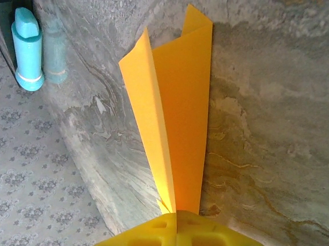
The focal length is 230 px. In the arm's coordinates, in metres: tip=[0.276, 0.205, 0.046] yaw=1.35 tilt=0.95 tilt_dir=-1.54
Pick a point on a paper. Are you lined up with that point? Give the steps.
Paper: at (182, 114)
Where the gripper would land, going straight down: (229, 186)
Offset right in the image ≈ -0.021 m
Offset up in the image ≈ 0.035 m
Image right, in the arm's axes = (cos(yaw), sin(yaw)) = (cos(1.35), sin(1.35)) = (0.219, 0.976)
Image up, in the arm's axes = (-sin(yaw), cos(yaw)) = (-0.976, 0.219)
Move = offset right · image right + offset up · image up = -0.021 · (0.219, 0.976) + 0.035 · (-0.976, 0.219) = (-0.039, -0.013) m
New position = tip + move = (0.276, 0.205) + (-0.039, -0.013) = (0.237, 0.192) m
Distance to move = √((-0.039)² + (-0.013)²) = 0.041 m
Lined up (within 0.02 m)? 0.041 ≥ 0.02, so no
